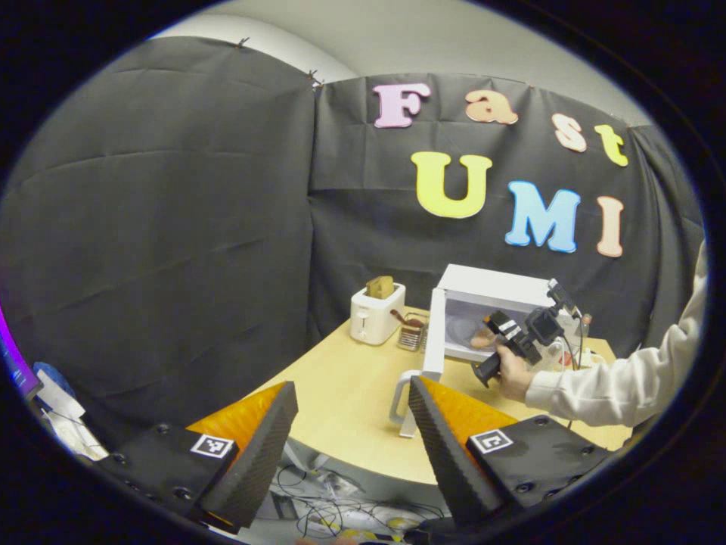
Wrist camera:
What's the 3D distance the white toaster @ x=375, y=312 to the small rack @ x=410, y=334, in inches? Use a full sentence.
The small rack @ x=410, y=334 lies at a distance from the white toaster @ x=375, y=312 of about 5.9 in.
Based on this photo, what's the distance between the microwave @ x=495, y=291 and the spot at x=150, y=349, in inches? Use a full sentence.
The microwave @ x=495, y=291 and the spot at x=150, y=349 are 44.4 in apart.
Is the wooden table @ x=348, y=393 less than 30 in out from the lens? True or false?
True.
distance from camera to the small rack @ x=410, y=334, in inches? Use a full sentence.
The z-distance from the camera to the small rack @ x=410, y=334 is 29.9 in.
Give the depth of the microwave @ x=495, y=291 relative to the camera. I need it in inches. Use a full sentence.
In camera coordinates, the microwave @ x=495, y=291 has a depth of 25.0 in.
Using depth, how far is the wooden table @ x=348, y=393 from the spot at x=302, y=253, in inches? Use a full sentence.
The distance of the wooden table @ x=348, y=393 from the spot at x=302, y=253 is about 30.7 in.
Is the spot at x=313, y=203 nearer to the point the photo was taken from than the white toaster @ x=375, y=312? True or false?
False.
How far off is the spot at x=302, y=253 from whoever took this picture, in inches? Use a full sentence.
The distance from the camera to the spot at x=302, y=253 is 44.5 in.
